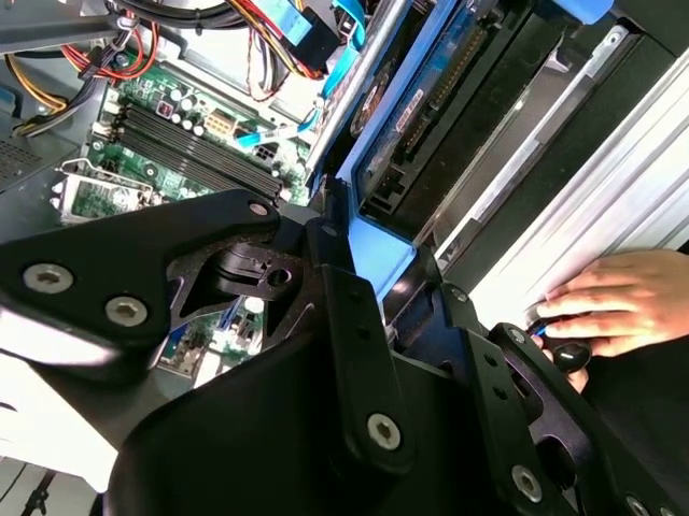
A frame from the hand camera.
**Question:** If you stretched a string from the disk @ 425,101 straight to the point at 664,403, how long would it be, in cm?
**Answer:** 50.8

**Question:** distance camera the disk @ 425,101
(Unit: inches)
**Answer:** 5.2

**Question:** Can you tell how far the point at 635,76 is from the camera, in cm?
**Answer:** 16.6

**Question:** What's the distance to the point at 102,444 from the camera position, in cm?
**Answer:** 6.0

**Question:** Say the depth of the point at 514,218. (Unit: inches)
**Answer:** 7.8

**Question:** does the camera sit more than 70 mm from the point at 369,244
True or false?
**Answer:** True

